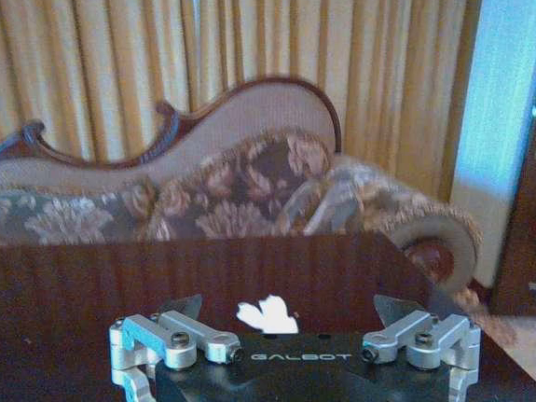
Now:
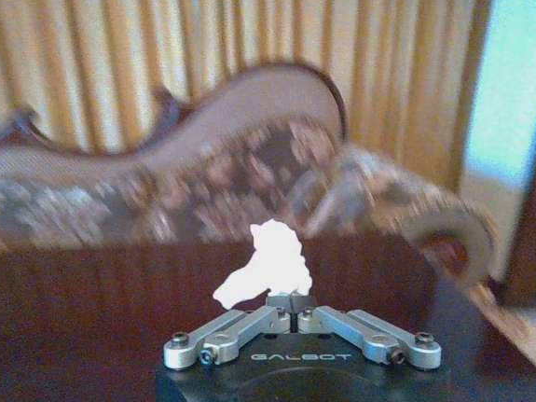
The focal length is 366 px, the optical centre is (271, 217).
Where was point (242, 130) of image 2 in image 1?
[241, 142]
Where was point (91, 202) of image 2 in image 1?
[94, 209]
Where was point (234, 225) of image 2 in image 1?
[233, 233]
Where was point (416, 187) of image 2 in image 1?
[404, 195]
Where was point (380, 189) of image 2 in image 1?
[370, 197]
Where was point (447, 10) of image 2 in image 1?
[436, 30]
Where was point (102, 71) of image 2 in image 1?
[106, 86]
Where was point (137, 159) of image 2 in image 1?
[140, 169]
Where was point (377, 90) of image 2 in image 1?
[371, 104]
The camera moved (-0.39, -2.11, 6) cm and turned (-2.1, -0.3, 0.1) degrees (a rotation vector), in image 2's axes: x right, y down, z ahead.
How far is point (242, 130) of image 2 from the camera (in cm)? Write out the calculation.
Same point in image 1: (241, 142)
Lens distortion: small
Without the rotation = (241, 142) rotated by (2.1, 0.3, -0.1) degrees = (243, 128)
Shift in y = 128 - 130 = -2 px, too small to triangulate
Depth ≈ 139.8 cm
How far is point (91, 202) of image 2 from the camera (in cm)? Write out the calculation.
Same point in image 1: (94, 209)
Lens distortion: small
Without the rotation = (94, 209) rotated by (2.1, 0.3, -0.1) degrees = (96, 196)
Shift in y = 196 - 202 = -6 px, too small to triangulate
Depth ≈ 139.6 cm
